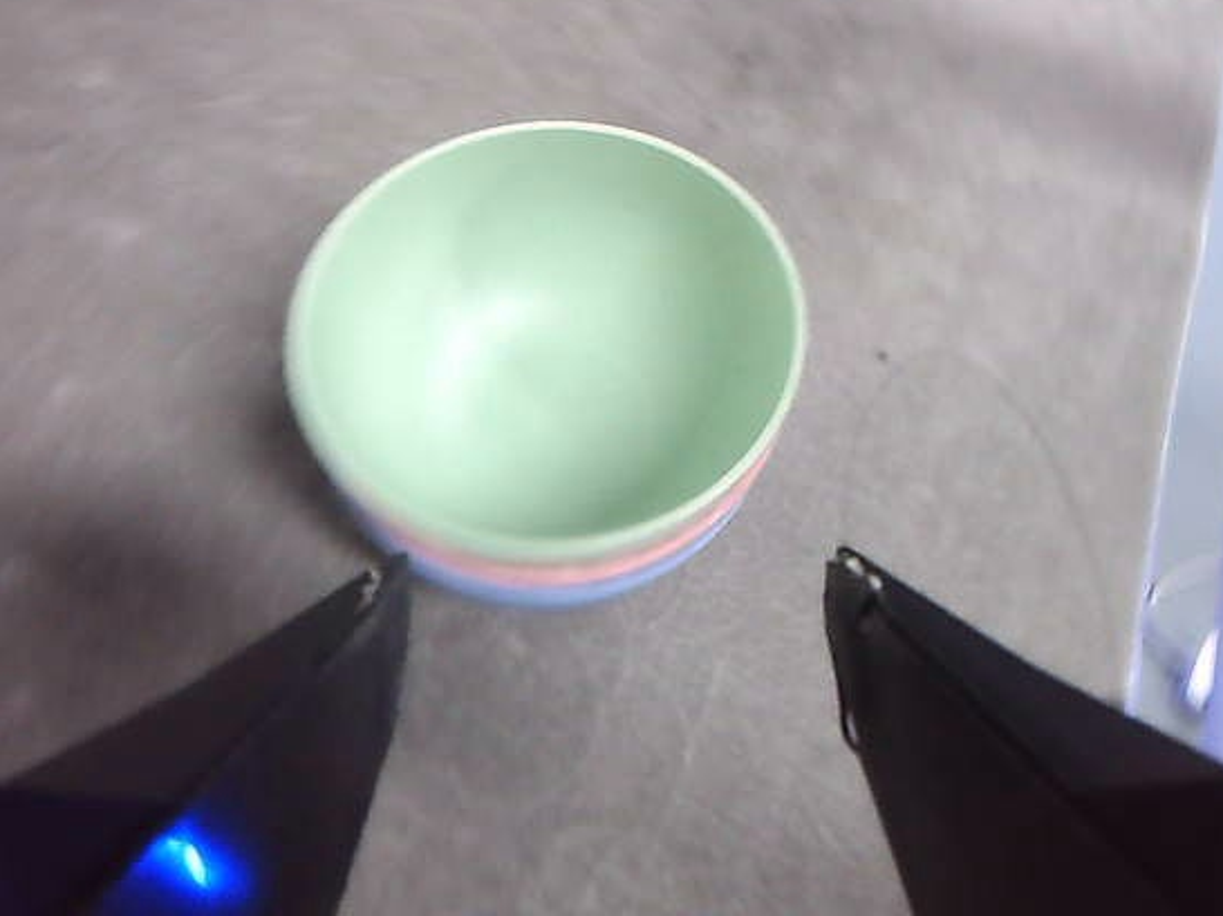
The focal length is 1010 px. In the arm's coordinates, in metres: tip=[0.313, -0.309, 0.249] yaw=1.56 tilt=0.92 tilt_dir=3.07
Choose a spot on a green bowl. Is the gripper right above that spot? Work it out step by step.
Green bowl: at (547, 323)
Spot straight below the gripper: (567, 849)
Offset right in the image ≈ -0.013 m
Offset up in the image ≈ 0.180 m
Image right, in the arm's axes = (cos(yaw), sin(yaw)) = (cos(1.56), sin(1.56)) = (0.011, 1.000)
Image up, in the arm's axes = (-sin(yaw), cos(yaw)) = (-1.000, 0.011)
Move = offset right × image right + offset up × image up = -0.013 × (0.011, 1.000) + 0.180 × (-1.000, 0.011) = (-0.180, -0.011) m
Target = tip + move = (0.313, -0.309) + (-0.180, -0.011) = (0.133, -0.320) m
Distance to move = √((-0.180)² + (-0.011)²) = 0.180 m
Lined up (within 0.02 m)? 0.180 ≥ 0.02, so no
